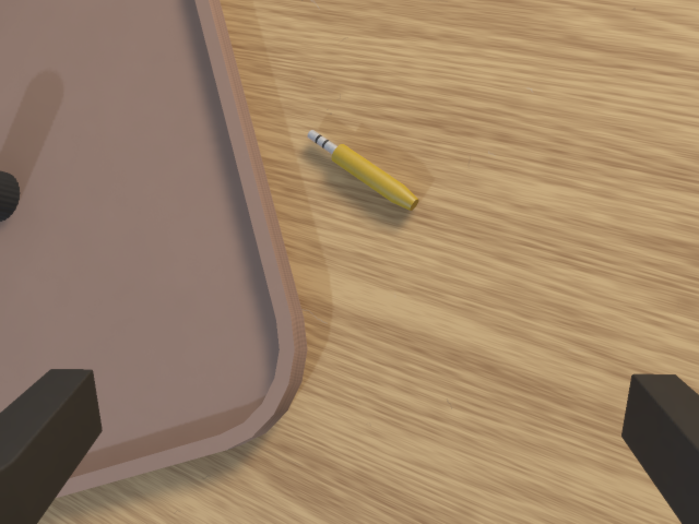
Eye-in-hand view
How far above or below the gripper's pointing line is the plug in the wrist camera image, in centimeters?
That's 2.5 cm up, gripper frame.
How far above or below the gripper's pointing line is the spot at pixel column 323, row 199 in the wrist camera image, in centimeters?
That's 1.3 cm up, gripper frame.
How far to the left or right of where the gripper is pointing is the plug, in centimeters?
0.2 cm right or so.
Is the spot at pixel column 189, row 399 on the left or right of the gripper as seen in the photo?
That's left.
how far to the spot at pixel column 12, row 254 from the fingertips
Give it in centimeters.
Something like 21.5 cm.
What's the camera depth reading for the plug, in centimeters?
Around 20.3 cm.
